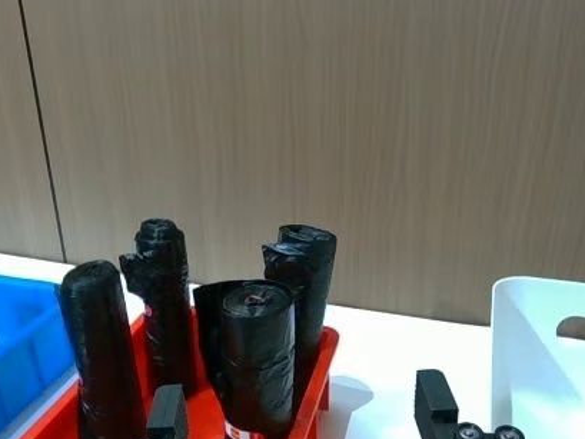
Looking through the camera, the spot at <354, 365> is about 55.3 centimetres away.
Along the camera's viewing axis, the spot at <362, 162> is 58.9 centimetres out.
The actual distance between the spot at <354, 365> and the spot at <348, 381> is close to 2.7 centimetres.
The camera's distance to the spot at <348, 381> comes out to 52.9 centimetres.
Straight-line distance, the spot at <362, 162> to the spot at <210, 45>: 20.3 centimetres.
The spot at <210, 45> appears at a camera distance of 59.4 centimetres.
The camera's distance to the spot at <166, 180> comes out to 66.9 centimetres.
